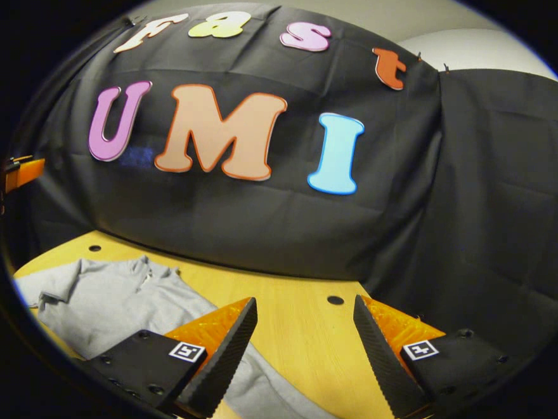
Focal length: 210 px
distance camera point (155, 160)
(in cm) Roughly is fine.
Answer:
It's about 57 centimeters away.
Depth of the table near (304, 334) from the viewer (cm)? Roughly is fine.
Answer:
It's 40 centimeters away.
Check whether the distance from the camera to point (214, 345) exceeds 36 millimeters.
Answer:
Yes.
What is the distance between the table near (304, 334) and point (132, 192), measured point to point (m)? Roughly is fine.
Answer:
Estimated: 0.73 meters.
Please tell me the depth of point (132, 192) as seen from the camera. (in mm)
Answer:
The depth is 579 millimeters.
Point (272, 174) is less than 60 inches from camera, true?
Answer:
Yes.
